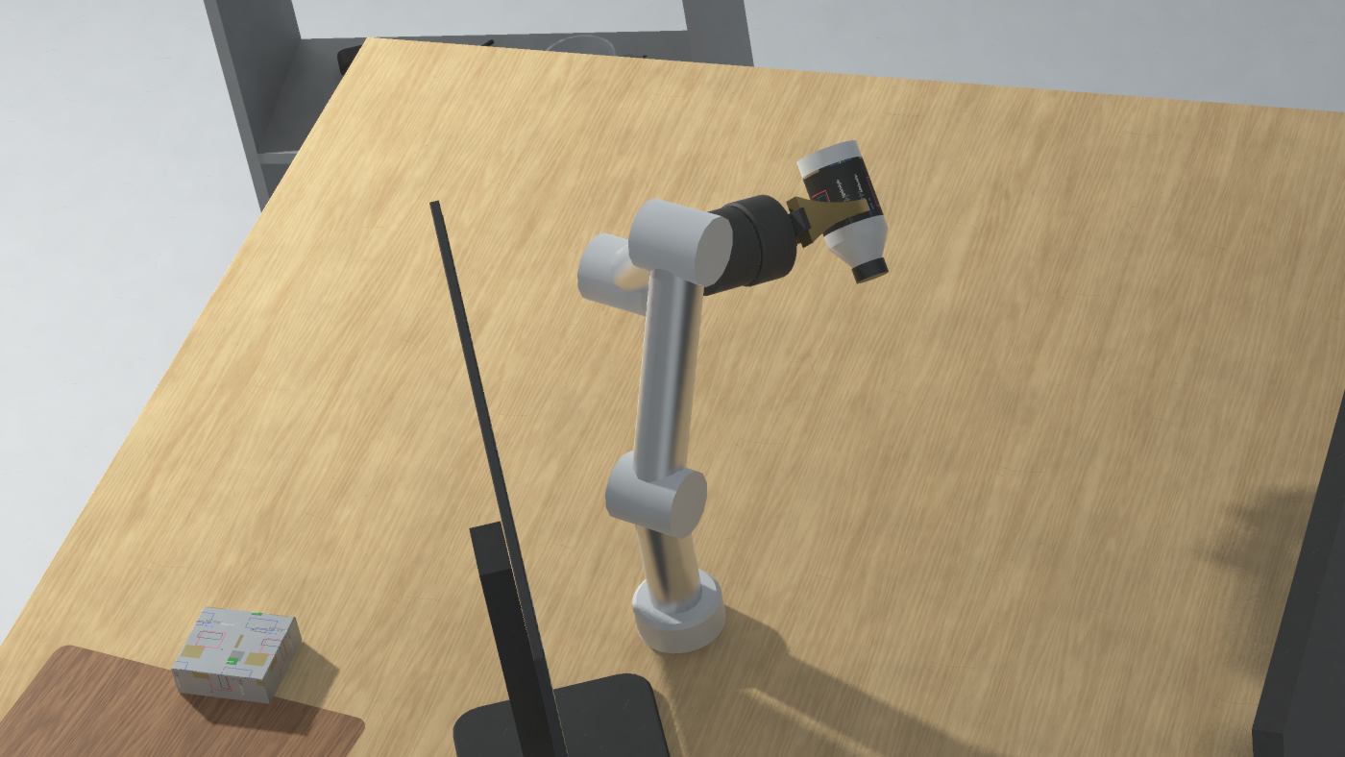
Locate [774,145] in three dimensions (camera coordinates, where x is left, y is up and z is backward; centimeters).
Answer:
(-10.0, 22.7, -369.0)

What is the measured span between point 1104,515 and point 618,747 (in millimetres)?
474

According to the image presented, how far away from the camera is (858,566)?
3231mm

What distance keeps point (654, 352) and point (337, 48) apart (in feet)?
5.187

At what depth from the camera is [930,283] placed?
3499 mm

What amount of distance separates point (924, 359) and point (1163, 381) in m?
0.219

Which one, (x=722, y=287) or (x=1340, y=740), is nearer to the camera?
(x=1340, y=740)

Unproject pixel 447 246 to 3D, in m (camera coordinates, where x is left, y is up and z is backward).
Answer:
(0.177, 0.104, -2.970)

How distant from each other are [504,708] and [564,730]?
0.197 ft

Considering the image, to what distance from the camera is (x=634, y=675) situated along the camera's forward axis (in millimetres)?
3156

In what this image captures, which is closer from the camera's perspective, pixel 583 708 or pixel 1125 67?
pixel 583 708

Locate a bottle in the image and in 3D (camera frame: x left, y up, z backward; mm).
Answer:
(848, 183), at (-152, 167, -3256)

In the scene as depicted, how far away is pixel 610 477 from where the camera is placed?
10.167 feet

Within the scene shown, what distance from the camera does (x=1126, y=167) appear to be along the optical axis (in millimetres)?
3587

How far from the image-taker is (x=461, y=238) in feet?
11.972

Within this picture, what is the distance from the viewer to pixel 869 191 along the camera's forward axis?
3.266 meters

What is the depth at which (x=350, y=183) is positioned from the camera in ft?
12.272

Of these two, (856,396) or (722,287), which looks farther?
(856,396)
